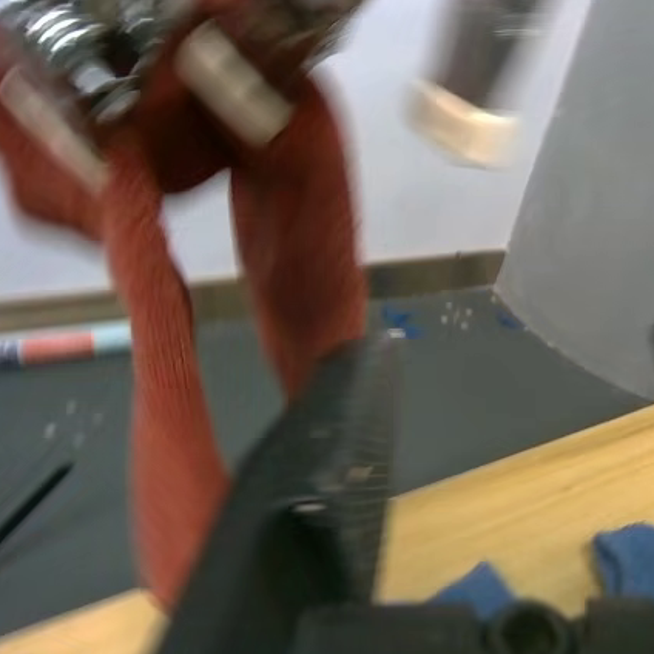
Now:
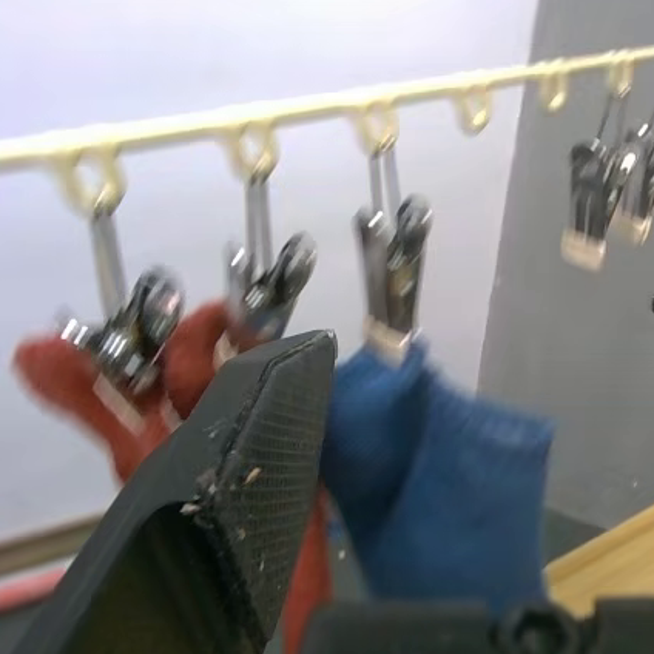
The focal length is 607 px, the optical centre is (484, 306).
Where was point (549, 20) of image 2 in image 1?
out of view
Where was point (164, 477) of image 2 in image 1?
on the gripper
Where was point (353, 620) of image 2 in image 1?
on the gripper
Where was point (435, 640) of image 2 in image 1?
on the gripper
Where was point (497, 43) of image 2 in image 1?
out of view
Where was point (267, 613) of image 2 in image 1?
on the gripper
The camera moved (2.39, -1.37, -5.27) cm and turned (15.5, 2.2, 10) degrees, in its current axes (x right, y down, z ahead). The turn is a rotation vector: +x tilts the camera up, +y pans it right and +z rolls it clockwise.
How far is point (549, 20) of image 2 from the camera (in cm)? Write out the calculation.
In image 1: out of view, so can't triangulate
Depth by eye ≈ 88.7 cm
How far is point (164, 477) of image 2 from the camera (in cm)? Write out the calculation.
In image 1: it moves with the camera, so can't triangulate
Depth by eye ≈ 6.3 cm
